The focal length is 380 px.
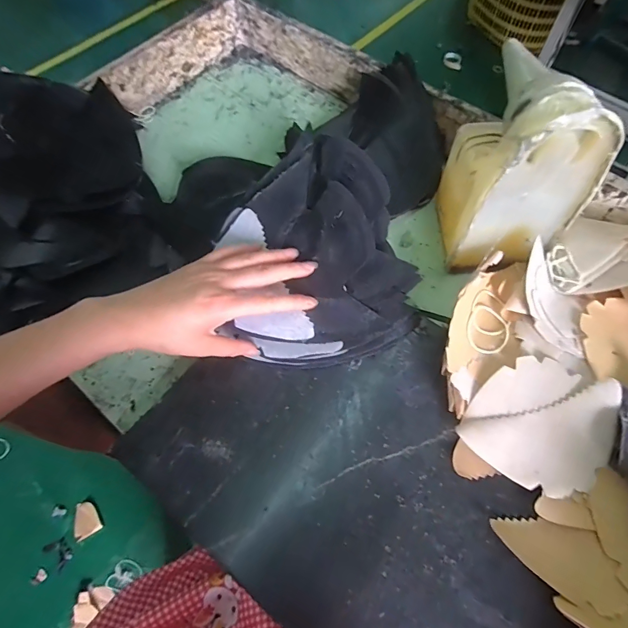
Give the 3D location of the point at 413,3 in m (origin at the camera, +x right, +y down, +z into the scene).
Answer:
(0.553, -1.718, 2.072)

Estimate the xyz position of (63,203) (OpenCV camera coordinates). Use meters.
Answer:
(-0.281, -0.124, 0.443)

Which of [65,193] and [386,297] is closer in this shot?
[386,297]

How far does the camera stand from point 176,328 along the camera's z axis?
1.044 feet

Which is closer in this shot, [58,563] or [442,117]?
[442,117]

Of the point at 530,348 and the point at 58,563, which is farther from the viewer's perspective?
the point at 58,563

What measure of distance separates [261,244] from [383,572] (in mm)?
317

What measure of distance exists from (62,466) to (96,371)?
3.051 feet

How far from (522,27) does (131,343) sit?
2.20 meters

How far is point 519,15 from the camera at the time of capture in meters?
1.66

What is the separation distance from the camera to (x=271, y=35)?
0.59 m

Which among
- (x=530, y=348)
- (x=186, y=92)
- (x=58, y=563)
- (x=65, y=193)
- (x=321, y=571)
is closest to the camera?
(x=321, y=571)

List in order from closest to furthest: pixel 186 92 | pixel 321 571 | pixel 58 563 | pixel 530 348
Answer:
pixel 321 571, pixel 530 348, pixel 186 92, pixel 58 563

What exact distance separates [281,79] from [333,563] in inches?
25.76

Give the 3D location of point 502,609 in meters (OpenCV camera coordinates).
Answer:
(0.151, 0.235, 0.305)

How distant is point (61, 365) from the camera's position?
0.30 meters

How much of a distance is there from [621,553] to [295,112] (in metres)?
0.63

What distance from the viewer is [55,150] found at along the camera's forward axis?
18.32 inches

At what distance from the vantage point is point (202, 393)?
38.6 centimetres

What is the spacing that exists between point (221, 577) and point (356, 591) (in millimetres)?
161

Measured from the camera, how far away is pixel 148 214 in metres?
0.47

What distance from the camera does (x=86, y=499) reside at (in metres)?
1.05

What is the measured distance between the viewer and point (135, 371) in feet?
1.38
